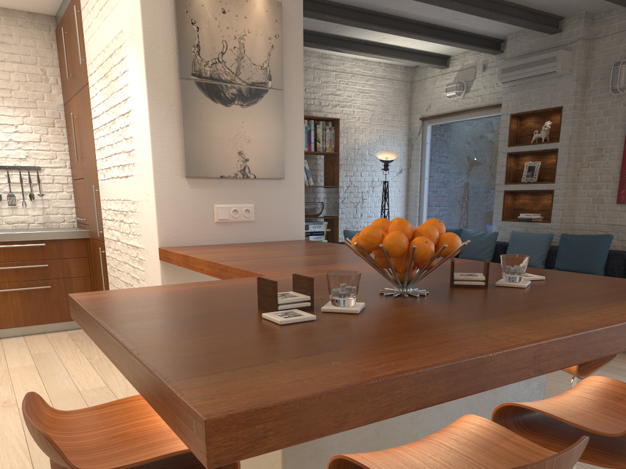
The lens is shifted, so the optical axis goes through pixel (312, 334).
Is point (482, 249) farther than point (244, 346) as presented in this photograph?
Yes

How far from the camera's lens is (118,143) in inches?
139

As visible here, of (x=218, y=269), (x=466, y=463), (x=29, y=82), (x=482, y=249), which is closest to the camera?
(x=466, y=463)

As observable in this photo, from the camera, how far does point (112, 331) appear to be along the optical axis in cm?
115

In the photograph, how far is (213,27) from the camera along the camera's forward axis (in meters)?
2.98

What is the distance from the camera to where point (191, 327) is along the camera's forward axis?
1.20 metres

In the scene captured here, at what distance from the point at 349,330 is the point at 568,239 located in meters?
5.20

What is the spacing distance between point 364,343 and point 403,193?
25.0 feet

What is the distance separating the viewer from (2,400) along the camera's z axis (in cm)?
326

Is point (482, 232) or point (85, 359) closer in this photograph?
point (85, 359)

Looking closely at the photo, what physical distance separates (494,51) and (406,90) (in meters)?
1.63

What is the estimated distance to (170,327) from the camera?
1.20 meters

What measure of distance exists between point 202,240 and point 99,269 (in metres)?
1.85

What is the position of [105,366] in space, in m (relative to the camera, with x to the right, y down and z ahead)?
(-1.52, 0.24, 3.90)

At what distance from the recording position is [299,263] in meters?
2.32

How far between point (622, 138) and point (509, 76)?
145 cm

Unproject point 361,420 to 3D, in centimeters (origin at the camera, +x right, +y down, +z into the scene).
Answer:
(8, 14, 84)

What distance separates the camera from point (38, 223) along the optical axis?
514cm

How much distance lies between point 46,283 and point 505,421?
14.6 feet

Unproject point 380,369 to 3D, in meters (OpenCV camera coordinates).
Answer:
(0.11, 0.06, 0.89)

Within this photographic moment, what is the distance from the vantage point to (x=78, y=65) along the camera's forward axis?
424 cm

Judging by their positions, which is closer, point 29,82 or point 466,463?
point 466,463

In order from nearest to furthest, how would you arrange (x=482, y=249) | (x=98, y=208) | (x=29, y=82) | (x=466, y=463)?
(x=466, y=463) → (x=98, y=208) → (x=29, y=82) → (x=482, y=249)
